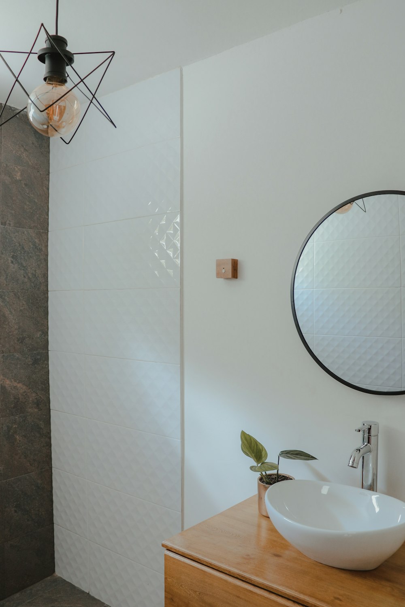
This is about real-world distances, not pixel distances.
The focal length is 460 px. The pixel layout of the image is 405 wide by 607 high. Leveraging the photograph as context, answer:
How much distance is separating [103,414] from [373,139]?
1.77 metres

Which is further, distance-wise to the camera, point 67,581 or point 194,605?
point 67,581

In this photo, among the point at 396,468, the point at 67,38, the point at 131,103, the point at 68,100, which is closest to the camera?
the point at 68,100

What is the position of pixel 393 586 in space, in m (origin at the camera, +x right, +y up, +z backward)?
(0.48, -0.71, -1.15)

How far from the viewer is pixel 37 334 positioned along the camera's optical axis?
8.50 feet

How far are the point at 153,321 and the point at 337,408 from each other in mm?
929

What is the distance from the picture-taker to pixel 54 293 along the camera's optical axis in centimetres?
262

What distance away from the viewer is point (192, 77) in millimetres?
2062

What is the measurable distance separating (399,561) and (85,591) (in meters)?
1.86

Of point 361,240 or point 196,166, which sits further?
point 196,166

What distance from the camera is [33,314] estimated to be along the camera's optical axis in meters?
2.57

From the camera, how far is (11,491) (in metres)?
2.45

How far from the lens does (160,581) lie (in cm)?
213

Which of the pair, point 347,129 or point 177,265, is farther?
point 177,265

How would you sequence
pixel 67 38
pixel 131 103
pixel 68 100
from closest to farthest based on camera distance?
pixel 68 100, pixel 67 38, pixel 131 103

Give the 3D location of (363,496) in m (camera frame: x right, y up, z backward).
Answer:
(0.49, -0.58, -1.40)

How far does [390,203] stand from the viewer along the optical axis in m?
1.54

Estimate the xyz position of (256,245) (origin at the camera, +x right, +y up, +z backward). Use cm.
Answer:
(22, 23, -187)

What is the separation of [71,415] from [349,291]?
167cm

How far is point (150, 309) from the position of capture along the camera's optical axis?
7.18 ft

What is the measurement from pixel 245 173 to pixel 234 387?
88 cm

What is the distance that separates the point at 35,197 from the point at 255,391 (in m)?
1.66

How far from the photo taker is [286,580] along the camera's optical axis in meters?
1.18
